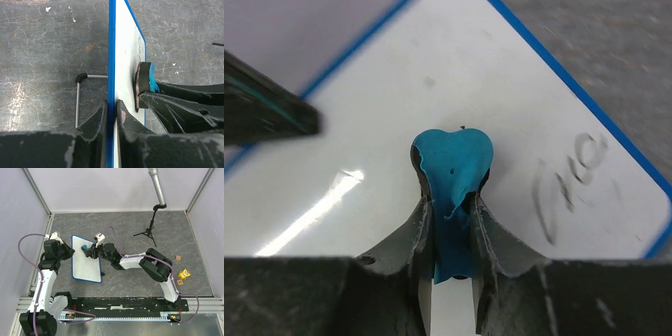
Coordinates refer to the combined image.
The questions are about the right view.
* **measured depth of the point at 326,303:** 3.2 cm
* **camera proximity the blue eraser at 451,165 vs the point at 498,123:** the blue eraser at 451,165
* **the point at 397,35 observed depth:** 16.2 cm
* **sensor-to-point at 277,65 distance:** 44.1 cm
